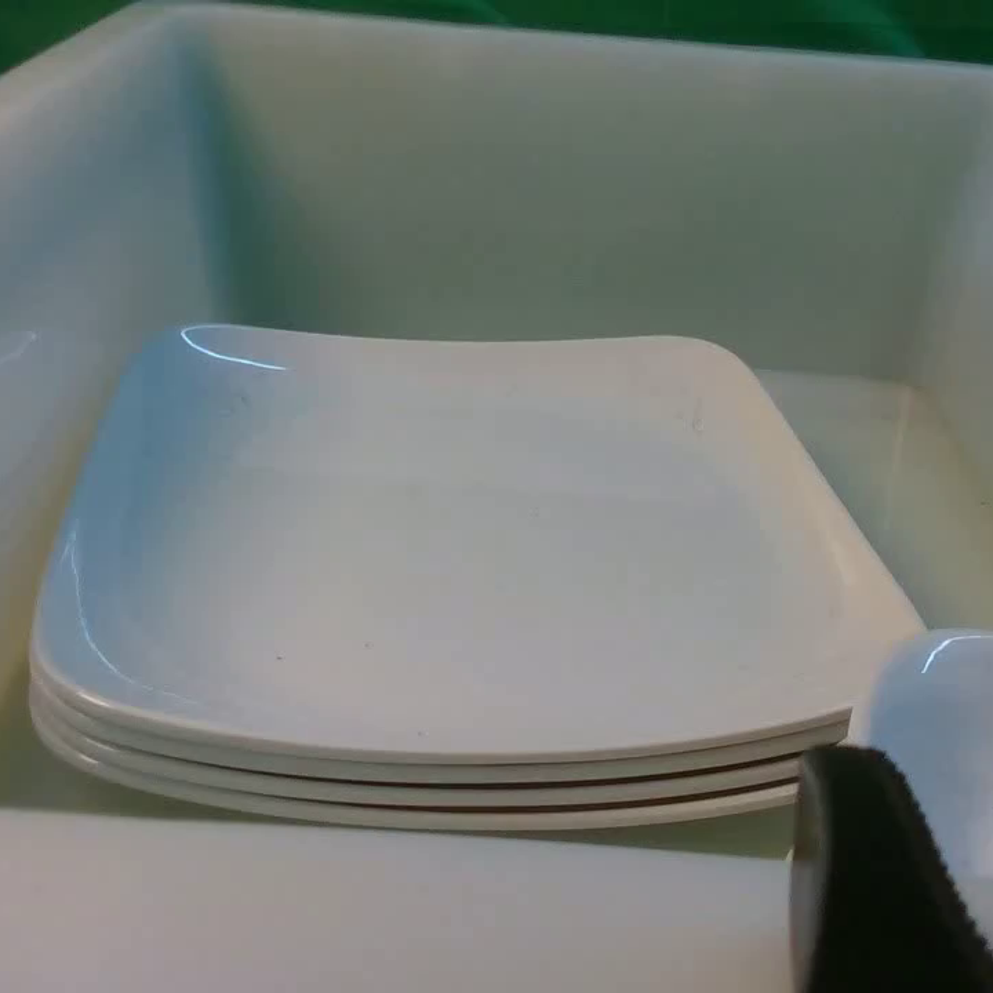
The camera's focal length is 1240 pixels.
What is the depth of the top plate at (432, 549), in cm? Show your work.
Actual size ≈ 23.2 cm
Edges: (61, 537), (876, 559)
Size in pixels = √((876 - 61)² + (559 - 537)²) = 815 px
Depth = focal length · actual size / size in pixels = 1240 · 23.2 / 815 = 35.3 cm
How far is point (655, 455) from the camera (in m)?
0.439
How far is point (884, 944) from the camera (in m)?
0.081
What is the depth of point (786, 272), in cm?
56.4
